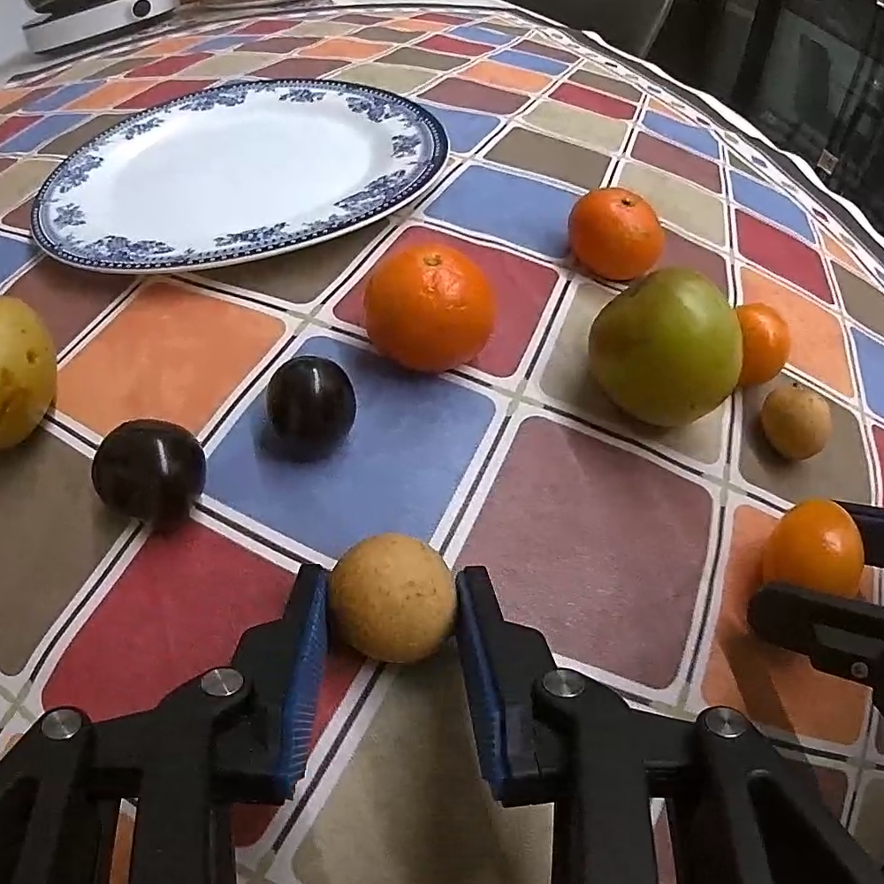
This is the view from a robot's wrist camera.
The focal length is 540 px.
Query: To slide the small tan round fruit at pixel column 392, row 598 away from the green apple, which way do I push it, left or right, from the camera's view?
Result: Left.
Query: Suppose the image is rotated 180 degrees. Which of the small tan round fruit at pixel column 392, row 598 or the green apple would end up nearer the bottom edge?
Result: The green apple.
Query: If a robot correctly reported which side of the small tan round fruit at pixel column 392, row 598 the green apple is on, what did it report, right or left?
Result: Right.
